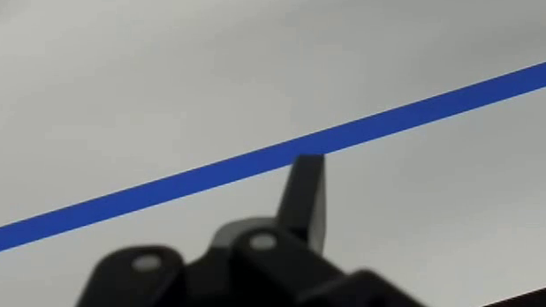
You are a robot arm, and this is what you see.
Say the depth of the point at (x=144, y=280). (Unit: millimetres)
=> Around 109 millimetres
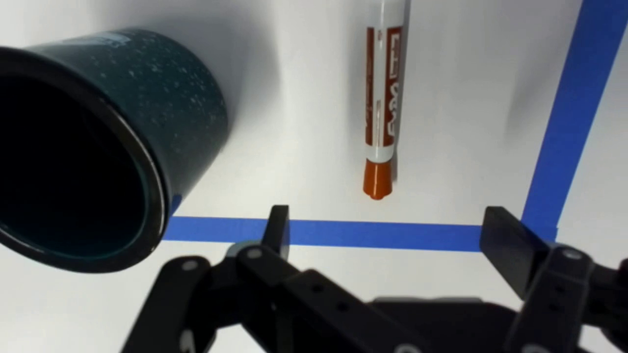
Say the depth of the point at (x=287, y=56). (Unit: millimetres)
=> Around 202 millimetres
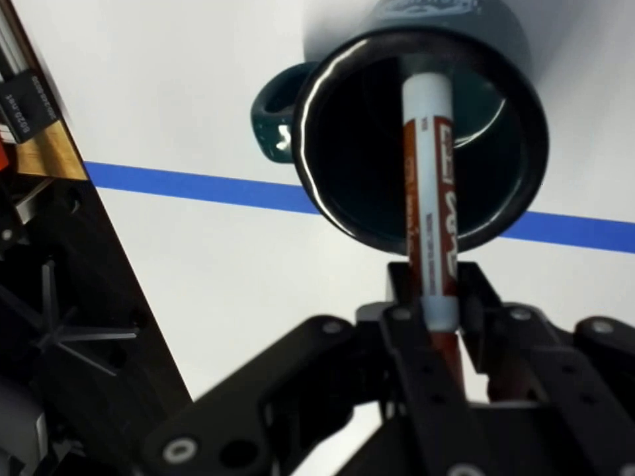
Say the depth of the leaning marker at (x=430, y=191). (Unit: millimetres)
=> Around 164 millimetres
